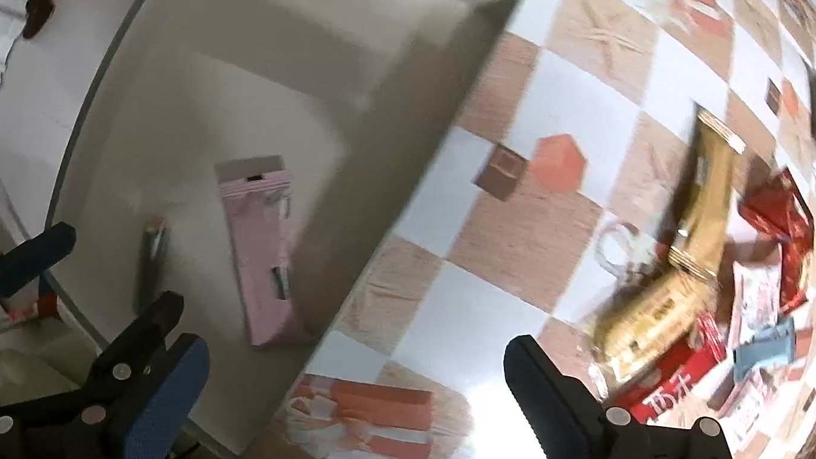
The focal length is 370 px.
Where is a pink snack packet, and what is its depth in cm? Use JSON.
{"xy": [263, 260], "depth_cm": 18.5}
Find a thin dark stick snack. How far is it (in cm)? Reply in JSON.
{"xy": [150, 260], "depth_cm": 20.3}
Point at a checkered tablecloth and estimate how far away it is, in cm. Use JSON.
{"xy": [562, 87], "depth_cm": 15.8}
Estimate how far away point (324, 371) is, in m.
0.20
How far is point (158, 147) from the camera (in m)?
0.20
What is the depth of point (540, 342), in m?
0.17
